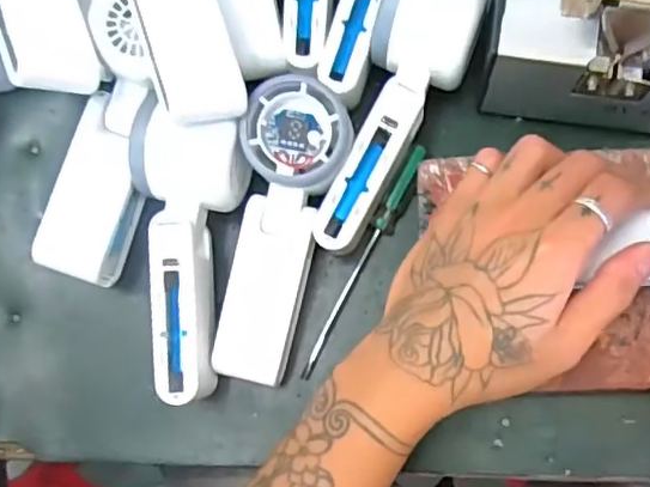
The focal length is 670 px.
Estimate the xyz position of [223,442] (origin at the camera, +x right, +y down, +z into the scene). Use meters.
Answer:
(-0.056, 0.116, 0.384)

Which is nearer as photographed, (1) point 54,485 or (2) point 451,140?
(2) point 451,140

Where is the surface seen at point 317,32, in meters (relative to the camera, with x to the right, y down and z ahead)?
(0.000, -0.115, 0.393)

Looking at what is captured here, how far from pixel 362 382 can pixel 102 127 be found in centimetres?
20.9

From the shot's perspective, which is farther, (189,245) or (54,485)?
(54,485)

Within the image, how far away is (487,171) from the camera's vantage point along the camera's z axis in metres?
0.335

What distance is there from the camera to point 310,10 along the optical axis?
0.396 meters

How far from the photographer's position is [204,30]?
1.172 ft

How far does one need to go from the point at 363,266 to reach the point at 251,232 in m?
0.068

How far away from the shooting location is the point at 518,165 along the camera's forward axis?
0.322 meters

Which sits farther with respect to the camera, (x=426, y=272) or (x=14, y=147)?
(x=14, y=147)

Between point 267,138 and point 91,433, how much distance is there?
193 mm

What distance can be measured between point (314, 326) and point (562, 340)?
15.3cm

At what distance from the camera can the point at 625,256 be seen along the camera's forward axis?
30.4 cm

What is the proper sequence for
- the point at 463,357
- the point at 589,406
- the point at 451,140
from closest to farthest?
1. the point at 463,357
2. the point at 589,406
3. the point at 451,140

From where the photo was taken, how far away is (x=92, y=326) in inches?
16.18

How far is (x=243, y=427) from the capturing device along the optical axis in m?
0.389

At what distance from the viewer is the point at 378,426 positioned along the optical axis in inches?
11.97

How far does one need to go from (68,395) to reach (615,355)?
0.308m

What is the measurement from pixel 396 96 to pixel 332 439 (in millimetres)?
187

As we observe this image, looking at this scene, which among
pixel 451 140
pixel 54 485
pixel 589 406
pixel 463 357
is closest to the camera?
pixel 463 357

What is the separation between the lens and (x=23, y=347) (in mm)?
412

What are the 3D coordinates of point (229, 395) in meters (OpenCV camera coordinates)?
(-0.054, 0.091, 0.395)
